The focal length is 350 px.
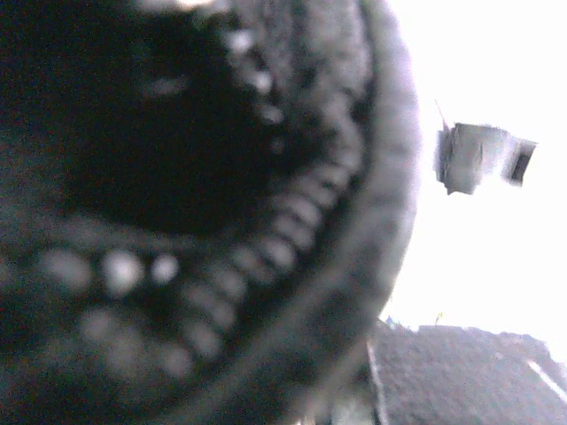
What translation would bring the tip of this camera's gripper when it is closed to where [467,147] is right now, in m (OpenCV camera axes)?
(0.205, -0.090, 0.222)

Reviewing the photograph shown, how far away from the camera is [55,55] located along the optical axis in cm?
7.8

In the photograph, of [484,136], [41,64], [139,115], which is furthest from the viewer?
[484,136]

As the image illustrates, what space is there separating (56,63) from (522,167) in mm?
414

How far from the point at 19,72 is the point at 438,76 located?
54.0 centimetres

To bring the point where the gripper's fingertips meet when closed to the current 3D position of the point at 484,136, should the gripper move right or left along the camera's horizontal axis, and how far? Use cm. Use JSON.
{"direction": "right", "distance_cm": 21.7}

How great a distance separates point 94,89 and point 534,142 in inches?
16.26

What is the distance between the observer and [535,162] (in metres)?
0.358

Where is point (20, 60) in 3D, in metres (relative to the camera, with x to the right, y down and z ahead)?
(-0.057, -0.033, 0.074)

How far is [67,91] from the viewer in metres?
0.081

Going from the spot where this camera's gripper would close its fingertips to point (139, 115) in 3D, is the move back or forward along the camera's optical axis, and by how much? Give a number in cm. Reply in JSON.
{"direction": "back", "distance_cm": 5.3}

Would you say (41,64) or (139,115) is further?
(139,115)

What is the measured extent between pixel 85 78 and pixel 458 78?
26.17 inches

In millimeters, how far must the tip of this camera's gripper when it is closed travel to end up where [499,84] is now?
666

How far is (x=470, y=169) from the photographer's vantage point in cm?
37.0

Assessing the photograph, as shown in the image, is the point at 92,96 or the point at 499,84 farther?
the point at 499,84

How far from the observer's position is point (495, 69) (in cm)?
59.9

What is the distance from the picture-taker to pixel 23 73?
2.93 inches

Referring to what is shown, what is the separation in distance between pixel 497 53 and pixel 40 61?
69.3 cm

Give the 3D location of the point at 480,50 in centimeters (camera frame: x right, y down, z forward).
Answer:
(33.7, -28.0, 58.2)

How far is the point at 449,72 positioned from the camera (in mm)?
545

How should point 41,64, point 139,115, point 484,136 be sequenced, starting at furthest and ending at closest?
point 484,136
point 139,115
point 41,64

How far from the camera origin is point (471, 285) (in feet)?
2.678

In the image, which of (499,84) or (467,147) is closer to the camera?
(467,147)

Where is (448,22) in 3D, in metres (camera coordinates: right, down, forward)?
(0.223, -0.258, 0.459)

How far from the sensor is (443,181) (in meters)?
0.399

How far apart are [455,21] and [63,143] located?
1.838ft
